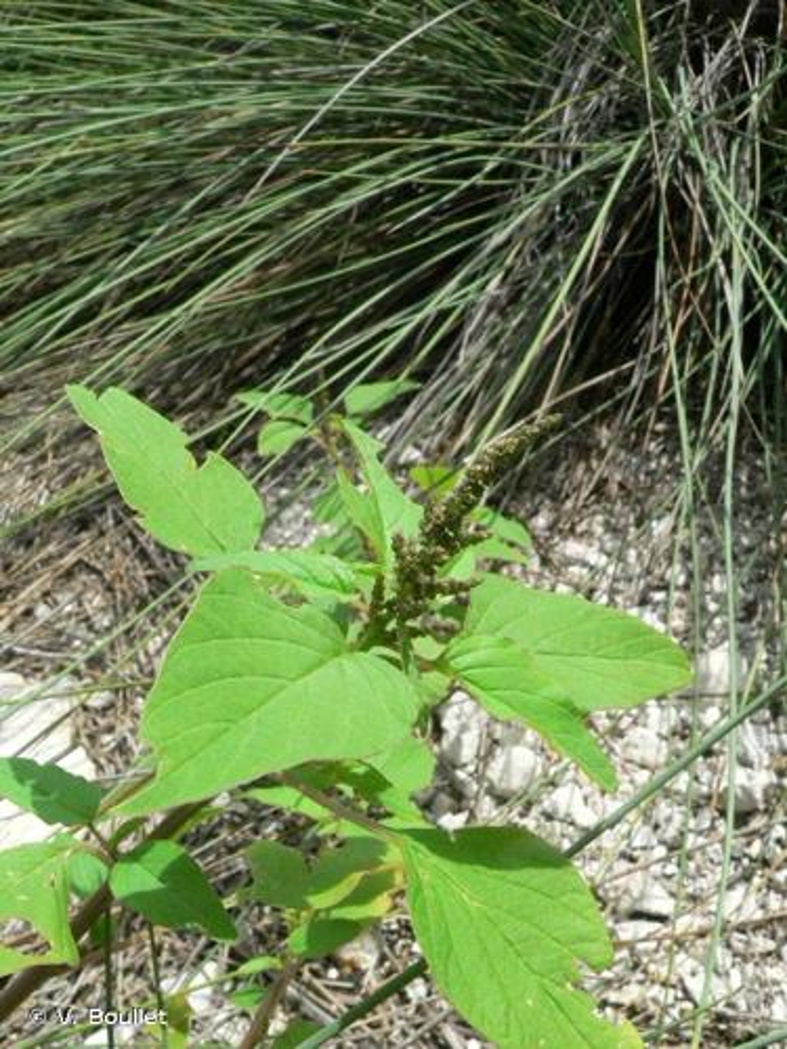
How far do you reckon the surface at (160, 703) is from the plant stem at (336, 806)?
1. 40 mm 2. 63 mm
2. 63 mm
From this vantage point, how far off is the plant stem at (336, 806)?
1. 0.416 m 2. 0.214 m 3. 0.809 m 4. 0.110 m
1. 0.416 m
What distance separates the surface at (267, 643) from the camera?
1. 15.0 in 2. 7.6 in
1. 15.0 in
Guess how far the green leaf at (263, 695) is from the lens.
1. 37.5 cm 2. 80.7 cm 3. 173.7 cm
1. 37.5 cm
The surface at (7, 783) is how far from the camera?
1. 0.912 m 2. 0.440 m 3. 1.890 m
2. 0.440 m
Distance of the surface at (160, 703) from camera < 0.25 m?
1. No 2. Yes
1. No
